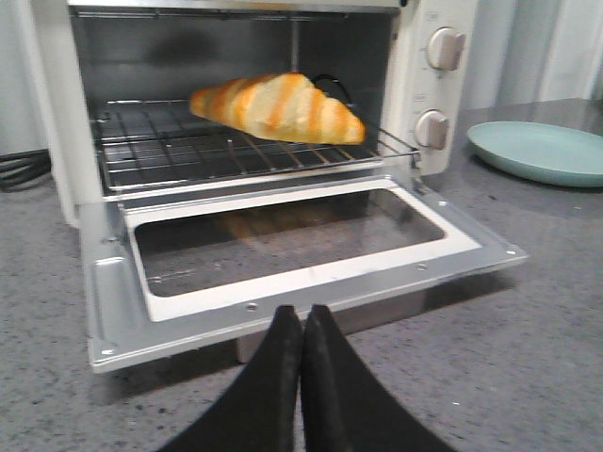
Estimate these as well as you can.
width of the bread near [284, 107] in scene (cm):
5.4
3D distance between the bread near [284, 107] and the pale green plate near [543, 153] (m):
0.417
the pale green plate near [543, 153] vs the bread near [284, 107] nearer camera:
bread
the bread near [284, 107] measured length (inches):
6.0
